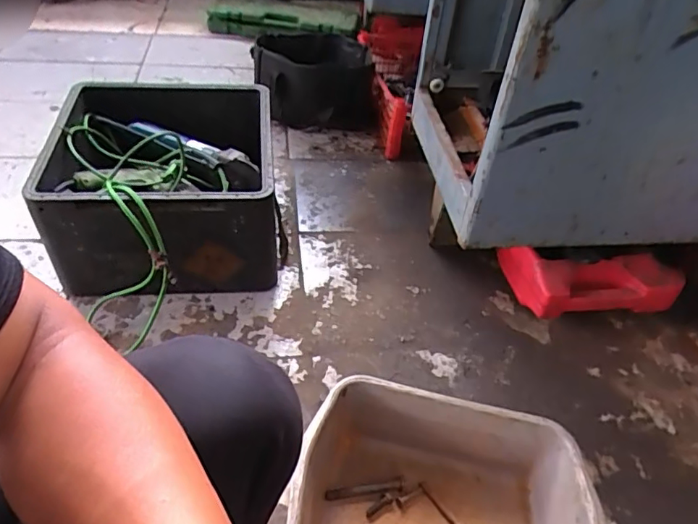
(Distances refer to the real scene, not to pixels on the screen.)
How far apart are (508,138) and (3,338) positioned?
0.56 m

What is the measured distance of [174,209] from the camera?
767mm

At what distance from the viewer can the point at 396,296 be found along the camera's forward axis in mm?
934

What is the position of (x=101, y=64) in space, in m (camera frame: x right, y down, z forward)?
(-0.596, -0.474, 1.268)

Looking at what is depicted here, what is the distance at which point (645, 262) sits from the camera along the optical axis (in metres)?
0.88

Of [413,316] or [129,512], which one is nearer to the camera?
[129,512]

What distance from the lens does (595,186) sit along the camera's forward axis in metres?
0.69

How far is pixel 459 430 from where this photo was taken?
69.2cm

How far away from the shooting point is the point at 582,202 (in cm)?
71.6

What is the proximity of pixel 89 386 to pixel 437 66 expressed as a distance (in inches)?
29.60

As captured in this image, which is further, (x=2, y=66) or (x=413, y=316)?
(x=2, y=66)

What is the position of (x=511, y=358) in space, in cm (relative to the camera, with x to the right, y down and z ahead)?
(26.5, 15.7, 85.9)

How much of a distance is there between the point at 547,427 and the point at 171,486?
0.55m

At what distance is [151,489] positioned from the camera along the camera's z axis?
234 millimetres

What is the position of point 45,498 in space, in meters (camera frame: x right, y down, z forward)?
(-0.138, 0.108, 0.240)

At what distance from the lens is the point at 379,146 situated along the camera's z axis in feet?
3.91

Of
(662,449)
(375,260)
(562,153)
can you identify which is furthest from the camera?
(375,260)

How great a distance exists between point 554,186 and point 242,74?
2.836 feet

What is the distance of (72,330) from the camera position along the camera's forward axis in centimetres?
27.8

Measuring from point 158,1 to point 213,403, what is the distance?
4.647 feet

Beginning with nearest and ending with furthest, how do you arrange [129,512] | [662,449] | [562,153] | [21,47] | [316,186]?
[129,512], [562,153], [662,449], [316,186], [21,47]

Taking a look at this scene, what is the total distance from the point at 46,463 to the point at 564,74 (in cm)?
57.0
